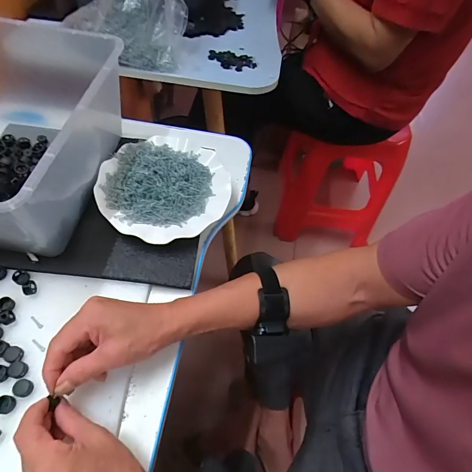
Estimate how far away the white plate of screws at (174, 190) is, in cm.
46.8
